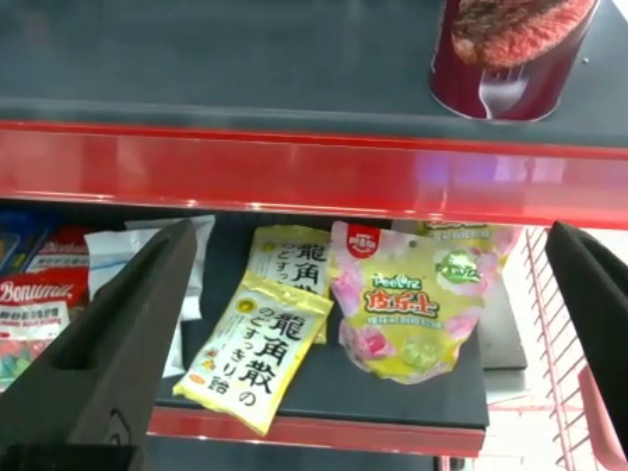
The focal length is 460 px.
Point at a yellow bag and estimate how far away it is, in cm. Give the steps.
Location: (244, 368)
Endpoints: (219, 411), (285, 285)
Size in pixels = √((285 − 219)² + (411 − 285)²) = 142 px
Physical size ≈ 18.5 cm
Distance from the camera = focal length × physical size ÷ size in pixels = 460 × 18.5 ÷ 142 = 59.9 cm
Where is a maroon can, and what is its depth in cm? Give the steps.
Location: (508, 46)
Endpoints: (432, 60), (575, 60)
Size in pixels = 575 − 432 = 143 px
Physical size ≈ 6.3 cm
Distance from the camera = focal length × physical size ÷ size in pixels = 460 × 6.3 ÷ 143 = 20.3 cm
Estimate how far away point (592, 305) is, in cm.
10.3
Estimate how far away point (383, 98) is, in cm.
23.4
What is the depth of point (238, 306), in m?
0.627
